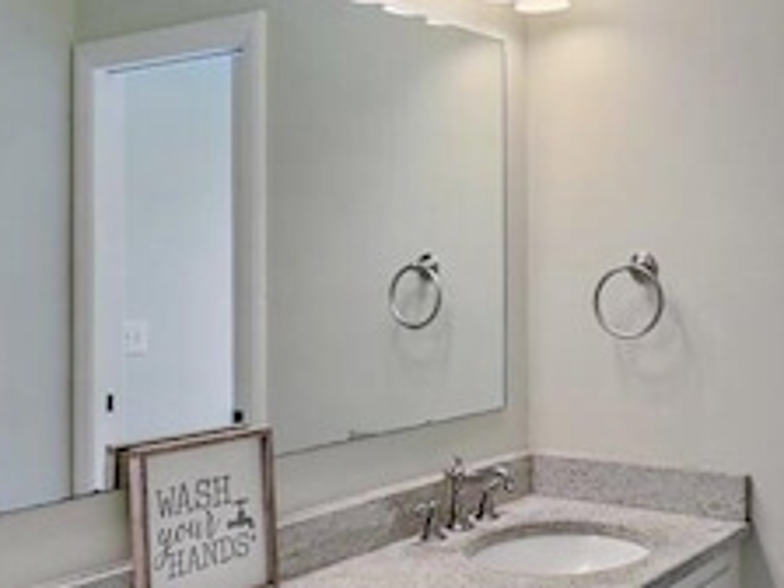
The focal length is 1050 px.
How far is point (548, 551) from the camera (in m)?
2.20
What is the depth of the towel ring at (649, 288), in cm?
233.8
